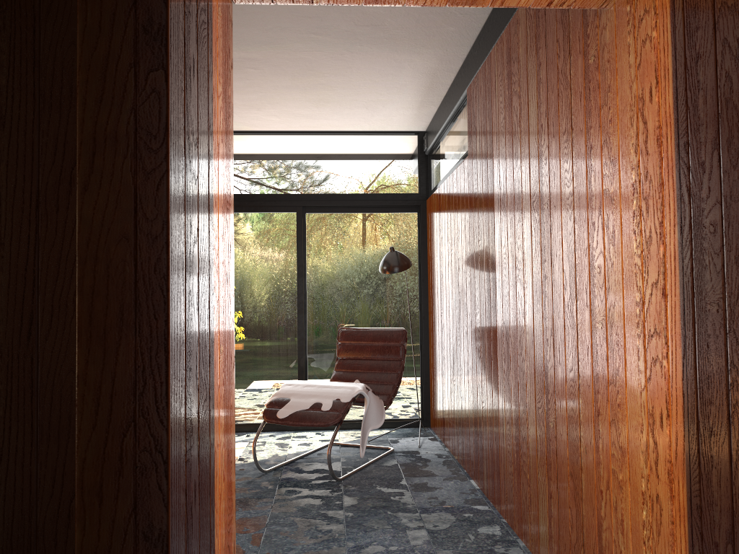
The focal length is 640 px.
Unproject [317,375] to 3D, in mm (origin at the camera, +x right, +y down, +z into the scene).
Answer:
(-452, 851, 5526)

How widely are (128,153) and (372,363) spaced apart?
3.96 metres

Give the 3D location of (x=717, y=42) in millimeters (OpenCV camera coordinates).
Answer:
(755, -508, 1387)

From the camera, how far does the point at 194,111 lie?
1.29 metres

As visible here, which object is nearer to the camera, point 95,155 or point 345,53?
point 95,155

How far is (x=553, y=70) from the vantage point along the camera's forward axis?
2.40 metres

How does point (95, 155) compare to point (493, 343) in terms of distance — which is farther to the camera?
point (493, 343)

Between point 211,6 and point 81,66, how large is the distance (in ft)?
1.68

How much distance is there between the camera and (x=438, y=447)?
4742 mm

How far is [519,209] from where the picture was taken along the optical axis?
2854 mm

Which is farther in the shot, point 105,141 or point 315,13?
point 315,13

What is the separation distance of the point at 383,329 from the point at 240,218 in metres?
1.61

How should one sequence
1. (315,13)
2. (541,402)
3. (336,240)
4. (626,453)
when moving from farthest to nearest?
(336,240) > (315,13) > (541,402) > (626,453)

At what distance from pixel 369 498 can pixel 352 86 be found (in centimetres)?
270

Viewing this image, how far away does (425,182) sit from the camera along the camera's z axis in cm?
559

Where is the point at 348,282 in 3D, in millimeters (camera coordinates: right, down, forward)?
(-179, 47, 5575)

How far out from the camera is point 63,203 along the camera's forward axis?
1.65m

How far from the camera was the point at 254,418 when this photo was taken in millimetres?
5436

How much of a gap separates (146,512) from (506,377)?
2.29 m

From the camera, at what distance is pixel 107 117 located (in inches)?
42.4

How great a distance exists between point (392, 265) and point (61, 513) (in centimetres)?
346

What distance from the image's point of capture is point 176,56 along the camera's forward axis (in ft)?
3.76

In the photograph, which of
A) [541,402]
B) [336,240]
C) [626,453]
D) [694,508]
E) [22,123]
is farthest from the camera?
[336,240]
